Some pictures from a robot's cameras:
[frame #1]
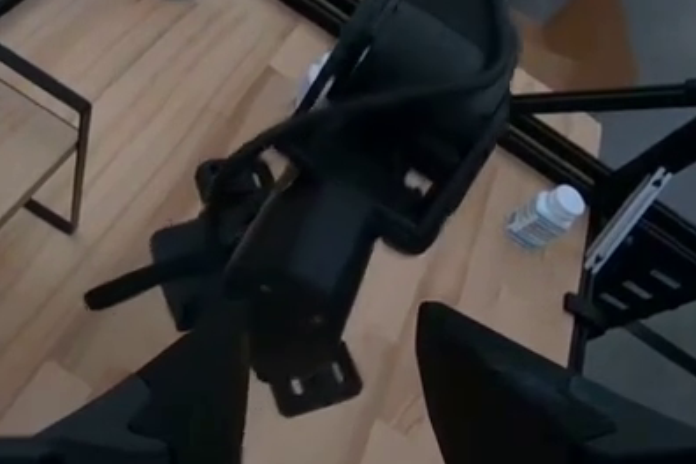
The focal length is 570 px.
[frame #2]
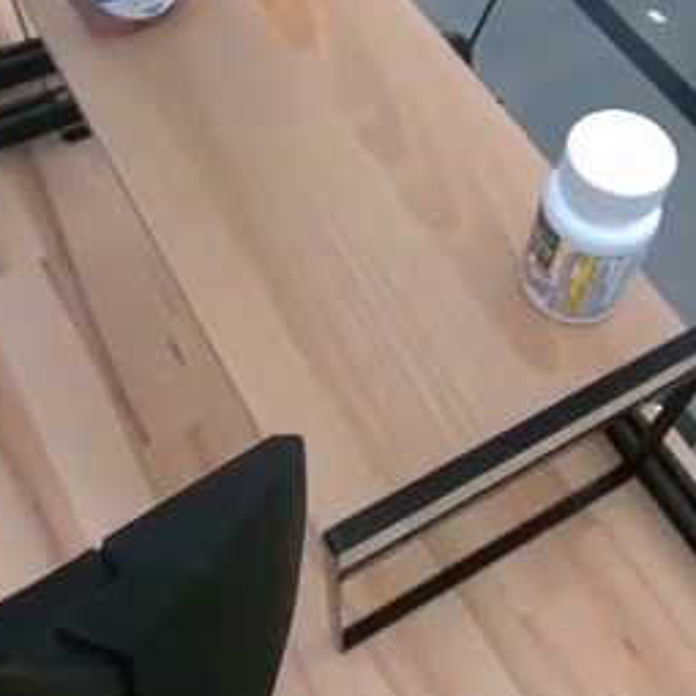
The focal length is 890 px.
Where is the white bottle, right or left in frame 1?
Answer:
Right
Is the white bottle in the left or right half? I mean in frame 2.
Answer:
Right
